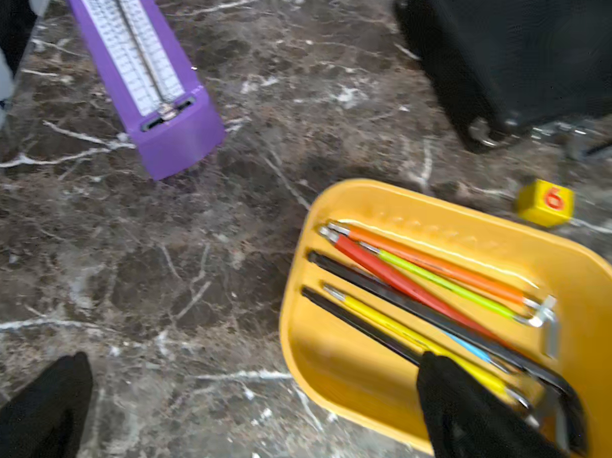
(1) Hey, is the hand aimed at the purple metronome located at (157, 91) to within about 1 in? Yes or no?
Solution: no
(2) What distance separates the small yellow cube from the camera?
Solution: Roughly 11.9 in.
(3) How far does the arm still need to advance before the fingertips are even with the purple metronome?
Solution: 8.8 in along the approach axis.
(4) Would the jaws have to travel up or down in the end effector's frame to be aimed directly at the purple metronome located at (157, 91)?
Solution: It's up.
